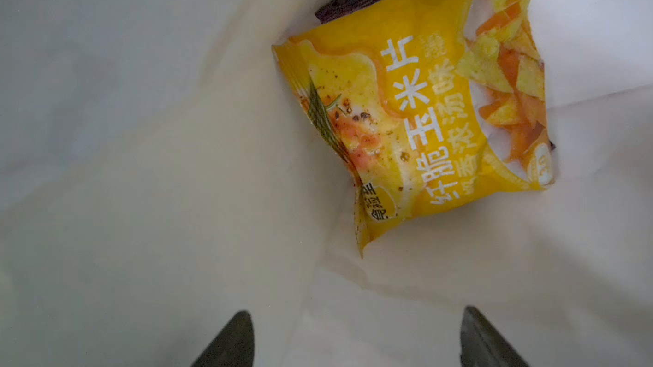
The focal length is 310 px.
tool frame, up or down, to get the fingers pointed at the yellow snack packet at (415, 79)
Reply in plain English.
To aim directly at the yellow snack packet at (415, 79), the end effector must shift, in its own frame, up.

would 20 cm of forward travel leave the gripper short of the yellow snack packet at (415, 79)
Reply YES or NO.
NO

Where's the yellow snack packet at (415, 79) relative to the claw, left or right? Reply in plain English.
From the hand's current position, the yellow snack packet at (415, 79) is to the right.

